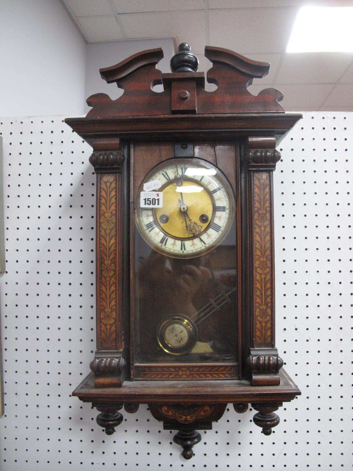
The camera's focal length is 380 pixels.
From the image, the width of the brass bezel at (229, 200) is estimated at 168mm.
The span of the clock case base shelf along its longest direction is 367mm.
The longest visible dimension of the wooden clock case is 678mm.
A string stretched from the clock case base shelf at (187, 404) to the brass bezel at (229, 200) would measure 347mm.
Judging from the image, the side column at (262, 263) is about 402mm long.
